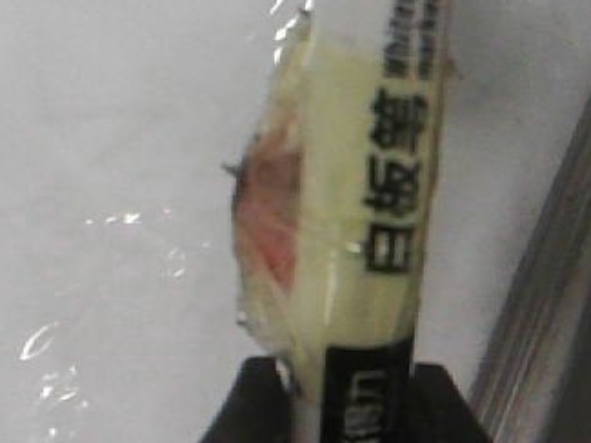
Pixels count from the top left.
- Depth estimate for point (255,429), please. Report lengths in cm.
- 9.4 centimeters
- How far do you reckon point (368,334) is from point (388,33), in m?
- 0.031 meters
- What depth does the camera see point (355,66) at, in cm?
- 8.3 centimeters
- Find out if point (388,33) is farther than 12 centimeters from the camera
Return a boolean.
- false
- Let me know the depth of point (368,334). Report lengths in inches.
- 3.7 inches
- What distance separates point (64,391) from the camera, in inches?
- 6.4 inches
